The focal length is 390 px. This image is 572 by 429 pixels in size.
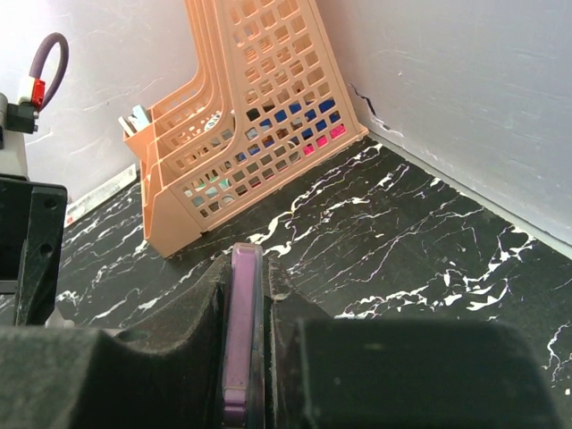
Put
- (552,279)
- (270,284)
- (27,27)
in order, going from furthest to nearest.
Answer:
(27,27) → (552,279) → (270,284)

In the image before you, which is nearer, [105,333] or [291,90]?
[105,333]

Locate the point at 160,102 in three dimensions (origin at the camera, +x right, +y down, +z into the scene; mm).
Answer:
(-236, -210, 717)

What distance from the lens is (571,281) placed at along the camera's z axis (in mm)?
293

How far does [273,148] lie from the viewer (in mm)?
495

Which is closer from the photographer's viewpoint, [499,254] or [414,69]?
[499,254]

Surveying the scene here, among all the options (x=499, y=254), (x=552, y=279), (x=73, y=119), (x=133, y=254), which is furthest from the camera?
(x=73, y=119)

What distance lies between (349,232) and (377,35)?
0.694ft

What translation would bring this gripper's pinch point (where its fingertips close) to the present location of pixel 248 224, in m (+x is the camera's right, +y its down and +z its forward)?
(-0.033, -0.006, 0.351)

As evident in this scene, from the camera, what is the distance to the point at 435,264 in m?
0.349

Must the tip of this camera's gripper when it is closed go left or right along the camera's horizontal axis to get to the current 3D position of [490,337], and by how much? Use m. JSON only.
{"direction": "right", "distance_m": 0.033}

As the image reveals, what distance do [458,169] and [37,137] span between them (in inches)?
28.51

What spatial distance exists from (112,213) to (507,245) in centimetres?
61.7

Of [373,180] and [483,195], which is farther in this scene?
[373,180]

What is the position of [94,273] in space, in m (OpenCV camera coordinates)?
(-0.293, 0.090, 0.575)

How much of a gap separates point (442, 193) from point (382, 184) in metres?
0.069

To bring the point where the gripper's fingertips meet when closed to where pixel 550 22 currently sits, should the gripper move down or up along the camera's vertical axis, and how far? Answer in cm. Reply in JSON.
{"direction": "up", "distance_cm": 13.6}

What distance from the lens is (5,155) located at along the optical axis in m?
0.262

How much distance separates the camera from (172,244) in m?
0.516

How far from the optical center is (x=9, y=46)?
628mm

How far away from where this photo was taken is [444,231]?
0.370 metres

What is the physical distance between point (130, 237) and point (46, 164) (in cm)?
29.6

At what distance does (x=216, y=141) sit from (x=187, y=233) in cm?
13.9

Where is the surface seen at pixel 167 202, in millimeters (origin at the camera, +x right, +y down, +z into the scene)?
(-149, -15, 479)

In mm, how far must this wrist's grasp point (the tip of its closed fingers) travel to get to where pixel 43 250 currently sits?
198

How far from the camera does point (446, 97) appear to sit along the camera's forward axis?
14.60 inches

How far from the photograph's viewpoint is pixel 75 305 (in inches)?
21.23
